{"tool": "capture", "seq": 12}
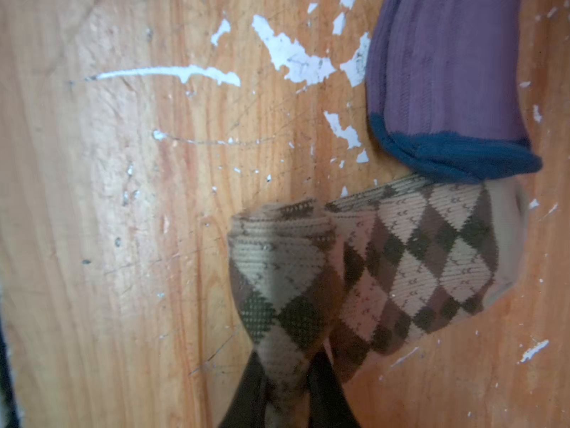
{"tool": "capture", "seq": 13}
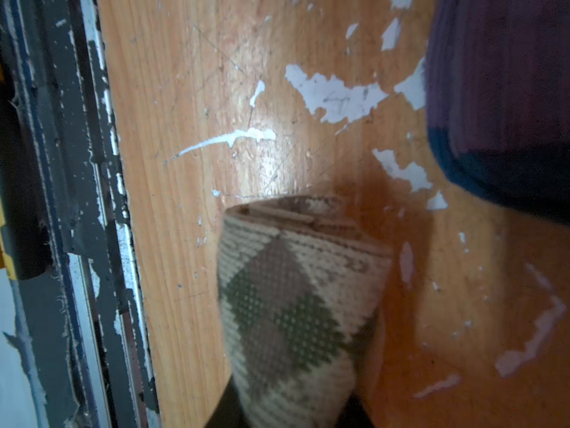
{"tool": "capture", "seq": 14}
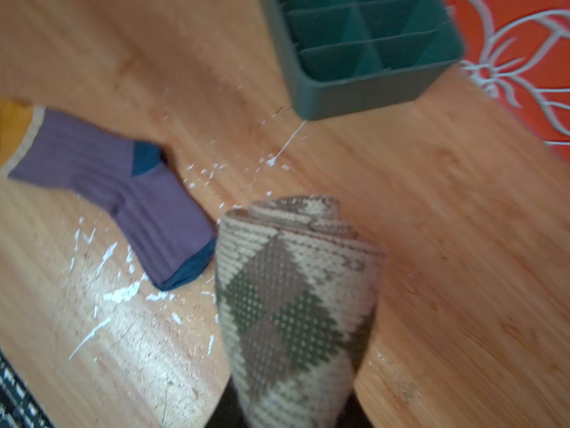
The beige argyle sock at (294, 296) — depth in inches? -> 2.1
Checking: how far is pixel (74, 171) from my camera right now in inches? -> 11.4
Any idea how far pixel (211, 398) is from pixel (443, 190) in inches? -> 15.4
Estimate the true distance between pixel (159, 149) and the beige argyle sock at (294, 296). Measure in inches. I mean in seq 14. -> 11.9
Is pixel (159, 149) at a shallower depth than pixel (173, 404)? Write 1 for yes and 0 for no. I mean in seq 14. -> 0
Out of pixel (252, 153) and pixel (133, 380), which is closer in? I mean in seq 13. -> pixel (252, 153)
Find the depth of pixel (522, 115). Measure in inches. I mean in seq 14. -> 16.0
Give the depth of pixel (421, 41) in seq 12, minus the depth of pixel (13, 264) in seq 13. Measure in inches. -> -1.7
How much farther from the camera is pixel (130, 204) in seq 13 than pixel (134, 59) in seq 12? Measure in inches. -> 1.7
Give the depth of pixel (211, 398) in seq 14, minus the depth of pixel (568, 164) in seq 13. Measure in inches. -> 7.9
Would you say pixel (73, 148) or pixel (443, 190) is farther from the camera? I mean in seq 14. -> pixel (443, 190)
